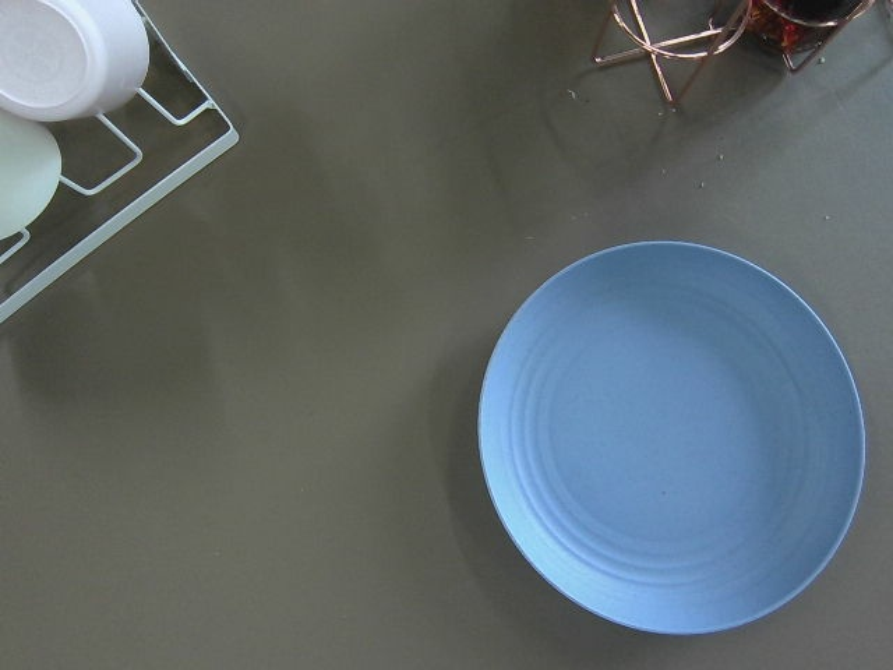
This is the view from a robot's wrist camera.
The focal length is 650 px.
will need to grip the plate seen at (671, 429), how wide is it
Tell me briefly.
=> Best guess: 224 millimeters.
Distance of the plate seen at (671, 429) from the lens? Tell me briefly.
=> Roughly 402 millimeters from the viewpoint.
